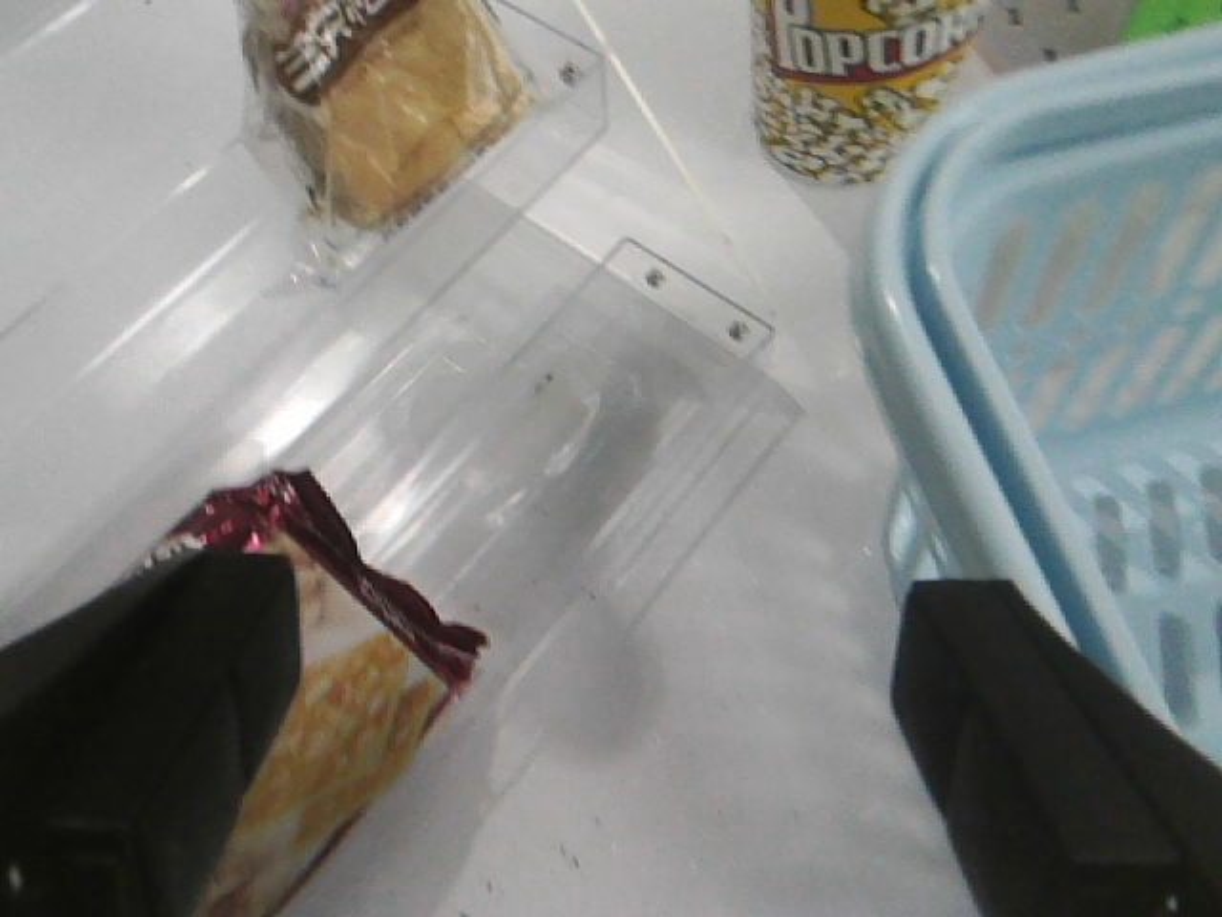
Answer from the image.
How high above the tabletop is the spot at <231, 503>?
~13 centimeters
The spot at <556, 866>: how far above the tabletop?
~0 centimeters
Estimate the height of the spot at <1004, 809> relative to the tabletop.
~27 centimeters
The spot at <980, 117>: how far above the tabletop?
~19 centimeters
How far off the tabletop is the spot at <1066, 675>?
~26 centimeters
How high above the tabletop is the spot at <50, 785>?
~29 centimeters
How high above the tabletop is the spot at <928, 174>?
~19 centimeters
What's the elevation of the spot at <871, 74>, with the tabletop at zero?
~7 centimeters
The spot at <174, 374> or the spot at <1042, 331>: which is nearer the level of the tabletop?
the spot at <174, 374>
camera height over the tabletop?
~36 centimeters
